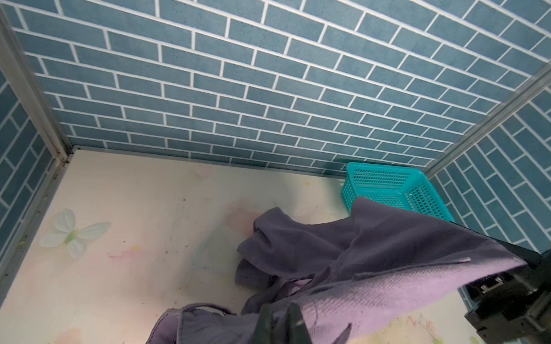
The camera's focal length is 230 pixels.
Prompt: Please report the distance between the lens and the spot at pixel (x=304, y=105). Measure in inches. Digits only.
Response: 24.2

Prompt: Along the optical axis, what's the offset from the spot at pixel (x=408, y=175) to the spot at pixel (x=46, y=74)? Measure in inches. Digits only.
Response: -14.7

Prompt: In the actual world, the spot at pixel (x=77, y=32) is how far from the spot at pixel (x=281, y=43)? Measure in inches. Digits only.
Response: 14.8

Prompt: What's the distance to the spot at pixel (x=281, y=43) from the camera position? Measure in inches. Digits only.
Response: 19.2

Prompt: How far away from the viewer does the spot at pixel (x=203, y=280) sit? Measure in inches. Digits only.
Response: 20.1

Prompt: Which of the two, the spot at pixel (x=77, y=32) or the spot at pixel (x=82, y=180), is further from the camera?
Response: spot at pixel (x=82, y=180)

